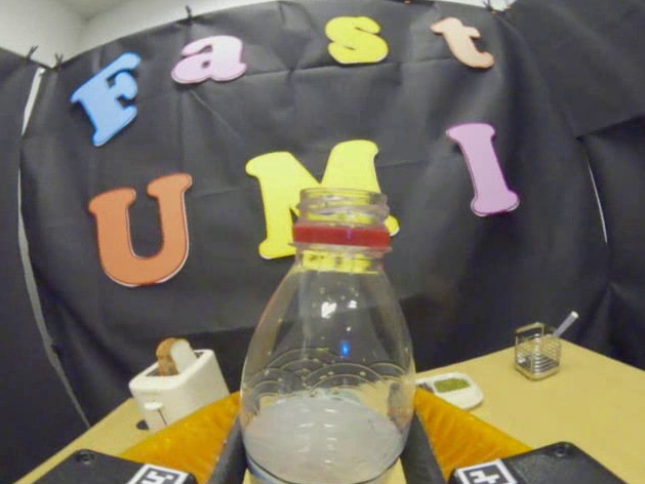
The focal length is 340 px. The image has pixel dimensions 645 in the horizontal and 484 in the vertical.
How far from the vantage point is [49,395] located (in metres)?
0.598

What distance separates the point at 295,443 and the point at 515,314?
2.863 feet

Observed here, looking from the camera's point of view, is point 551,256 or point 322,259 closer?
point 322,259

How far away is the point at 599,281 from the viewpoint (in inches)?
30.97

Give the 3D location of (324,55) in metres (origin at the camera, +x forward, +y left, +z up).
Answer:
(0.851, -0.007, 0.633)

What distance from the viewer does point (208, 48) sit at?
83.8 cm

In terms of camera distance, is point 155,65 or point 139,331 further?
point 155,65

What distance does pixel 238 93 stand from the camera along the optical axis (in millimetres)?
818

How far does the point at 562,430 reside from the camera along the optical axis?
11.13 inches

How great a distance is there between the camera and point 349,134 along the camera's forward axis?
824mm

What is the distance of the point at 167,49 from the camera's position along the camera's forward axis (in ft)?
2.711

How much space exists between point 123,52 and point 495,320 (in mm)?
1486

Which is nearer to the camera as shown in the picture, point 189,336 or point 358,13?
point 189,336

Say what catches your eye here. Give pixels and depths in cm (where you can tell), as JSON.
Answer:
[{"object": "wire mesh holder", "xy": [536, 351]}, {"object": "orange ribbed mat", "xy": [188, 440], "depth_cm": 8.6}, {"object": "wooden table", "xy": [639, 425]}, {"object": "white toaster", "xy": [178, 386], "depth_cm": 44.8}, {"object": "clear plastic bottle", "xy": [325, 373]}]

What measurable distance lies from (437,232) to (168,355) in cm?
65.7

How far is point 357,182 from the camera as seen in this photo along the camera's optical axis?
798 mm

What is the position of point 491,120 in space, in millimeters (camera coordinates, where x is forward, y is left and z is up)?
(834, -490, 415)

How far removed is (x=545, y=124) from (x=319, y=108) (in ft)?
2.339
